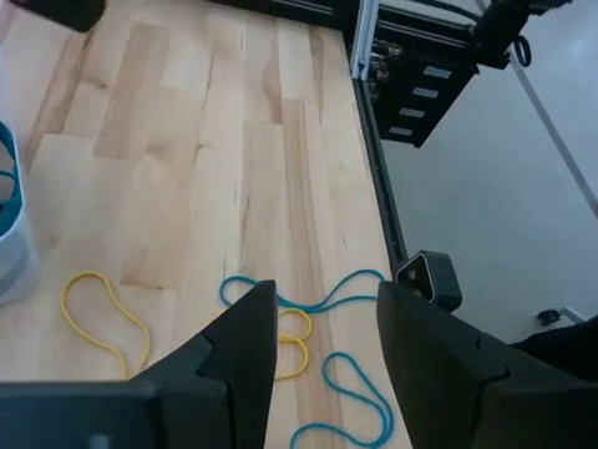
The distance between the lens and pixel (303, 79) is 0.499 meters.
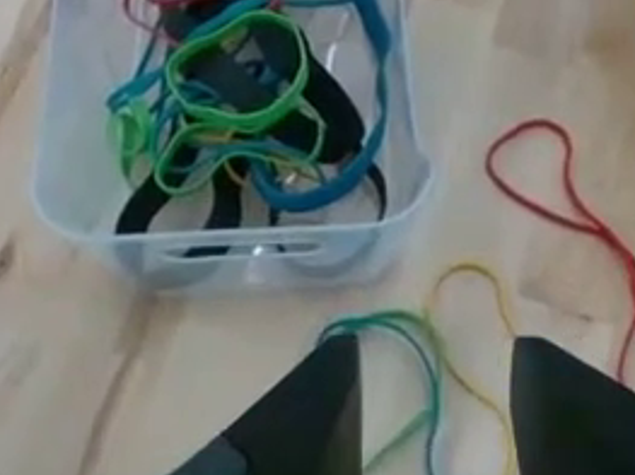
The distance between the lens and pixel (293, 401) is 0.084 meters.
